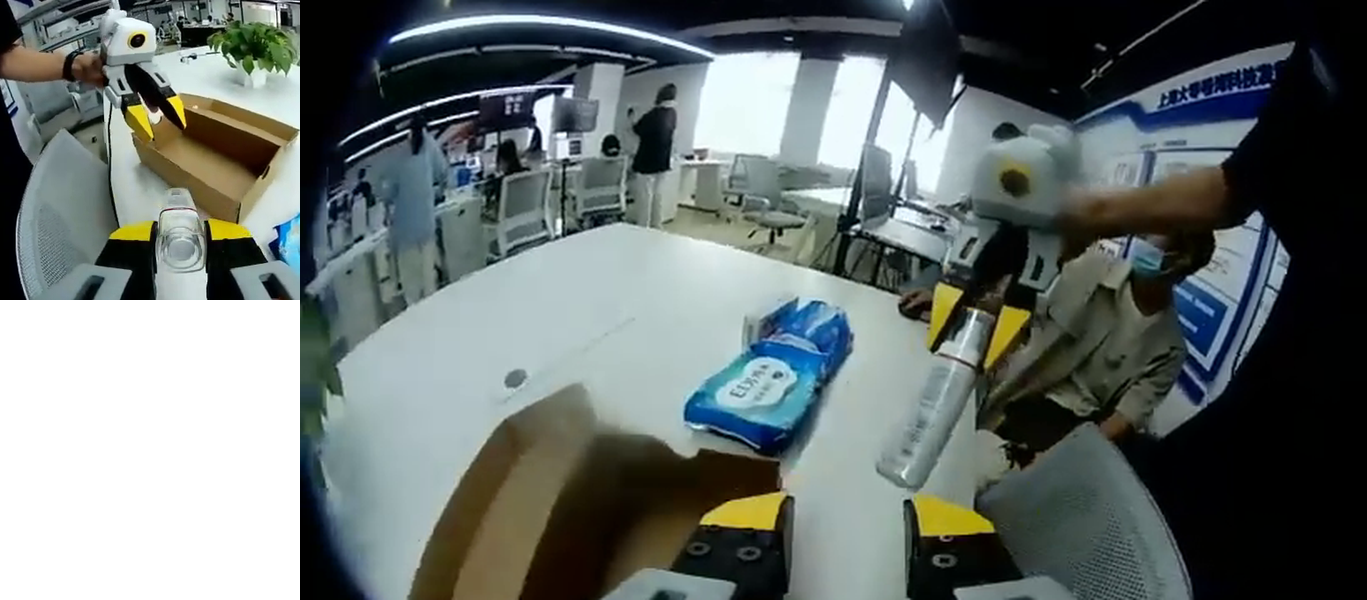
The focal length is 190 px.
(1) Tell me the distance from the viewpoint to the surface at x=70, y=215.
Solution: 31.5 cm
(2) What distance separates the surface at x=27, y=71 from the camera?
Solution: 30.6 cm
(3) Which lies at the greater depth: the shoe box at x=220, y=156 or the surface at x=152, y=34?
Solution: the shoe box at x=220, y=156
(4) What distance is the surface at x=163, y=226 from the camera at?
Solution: 10.4 cm
